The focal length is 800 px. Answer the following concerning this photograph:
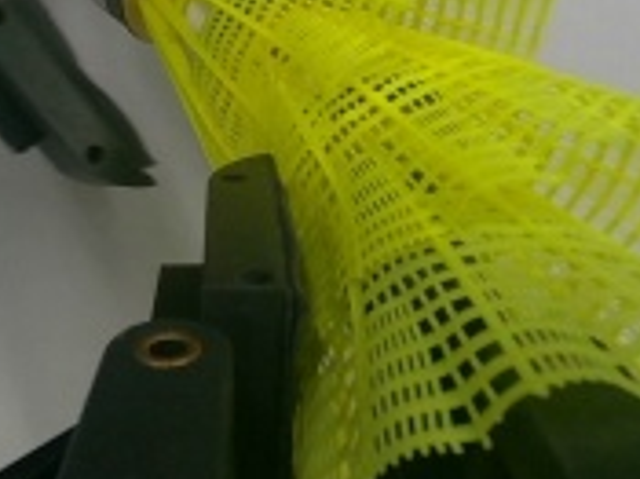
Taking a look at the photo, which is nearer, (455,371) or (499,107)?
(455,371)

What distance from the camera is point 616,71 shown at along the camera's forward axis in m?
0.238

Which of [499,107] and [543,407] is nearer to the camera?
[543,407]

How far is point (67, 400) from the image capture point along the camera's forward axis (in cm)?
15.7

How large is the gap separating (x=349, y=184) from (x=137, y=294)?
0.317 feet

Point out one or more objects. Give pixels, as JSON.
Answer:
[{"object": "mesh skirts", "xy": [495, 210]}]

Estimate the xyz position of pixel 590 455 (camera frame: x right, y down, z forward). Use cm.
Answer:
(1.9, 1.5, 6.0)

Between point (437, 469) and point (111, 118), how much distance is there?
0.089m

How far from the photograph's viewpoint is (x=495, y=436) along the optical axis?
0.067 meters

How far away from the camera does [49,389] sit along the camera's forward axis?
0.514 ft

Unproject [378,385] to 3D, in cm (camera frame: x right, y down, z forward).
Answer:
(0.5, 1.3, 7.2)

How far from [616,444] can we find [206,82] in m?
0.075

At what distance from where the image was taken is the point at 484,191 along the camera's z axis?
8.3cm

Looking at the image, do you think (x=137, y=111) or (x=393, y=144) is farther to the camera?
(x=137, y=111)

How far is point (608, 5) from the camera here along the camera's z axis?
252 mm

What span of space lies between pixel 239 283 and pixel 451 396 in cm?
2.1

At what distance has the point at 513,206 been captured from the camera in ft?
0.272

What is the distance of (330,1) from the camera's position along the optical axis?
0.109 meters
